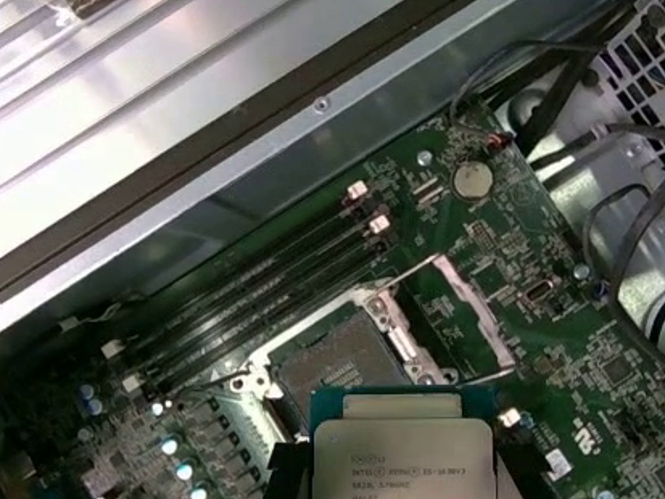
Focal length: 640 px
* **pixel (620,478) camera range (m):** 0.321
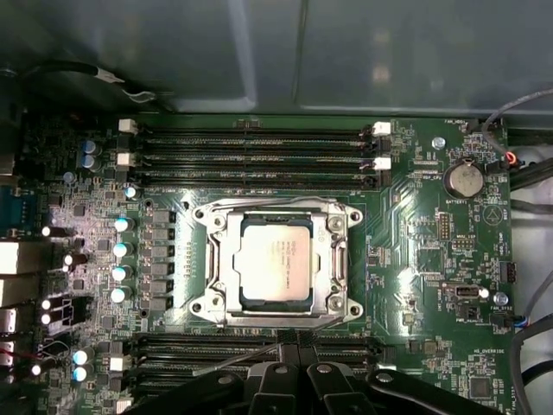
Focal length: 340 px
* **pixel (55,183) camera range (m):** 0.210
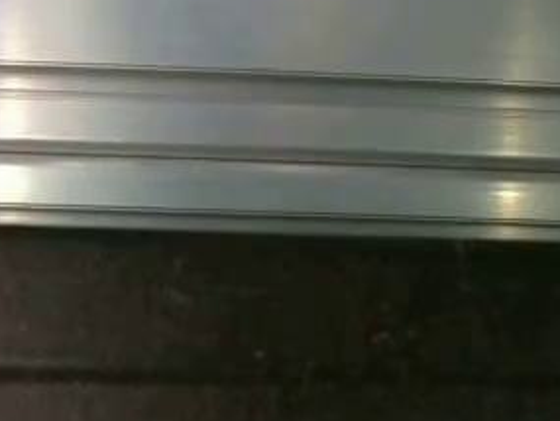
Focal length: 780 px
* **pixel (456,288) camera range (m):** 0.044
